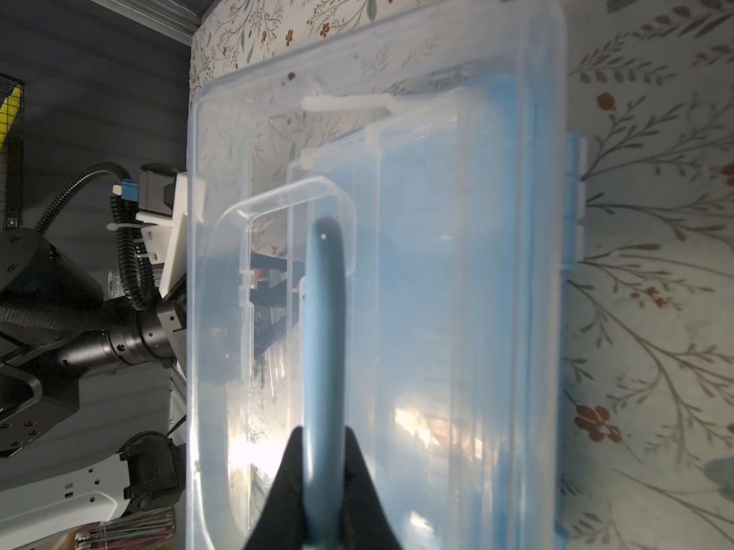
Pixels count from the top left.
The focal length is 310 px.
Q: Looking at this photo, what's the depth of the surface at (300, 486)? Give it in centimetres.
A: about 6.8 cm
Q: how far apart the surface at (153, 347) and the surface at (633, 301)
Give it in centimetres.
A: about 30.7 cm
Q: please estimate depth for the surface at (590, 90)
Give it in centimetres.
A: about 18.6 cm
Q: Judging by depth only, is the surface at (153, 347) nearer to the viewer than the surface at (185, 83)? (yes/no)
A: yes
Q: What's the z-distance of the surface at (690, 315) from the camera? Give it in centimetres.
A: about 16.5 cm
Q: How far off is the surface at (92, 38) from whoever took this picture? Give it in centimetres.
A: about 52.1 cm
Q: Say how far the surface at (185, 83) is from the surface at (92, 38). Give it in centimetres.
A: about 17.4 cm
Q: What distance separates the surface at (633, 301) from the camera? Give it in centimetres.
A: about 17.6 cm
